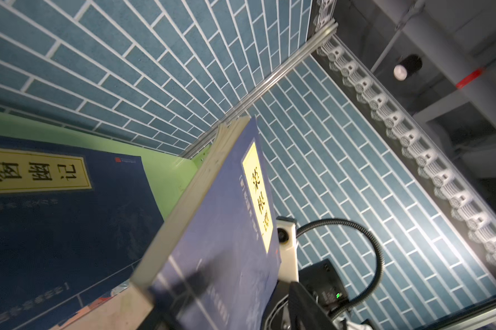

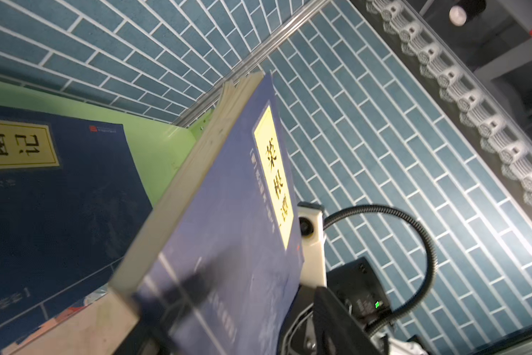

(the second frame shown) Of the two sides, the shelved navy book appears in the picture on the left.
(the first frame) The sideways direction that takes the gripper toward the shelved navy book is left.
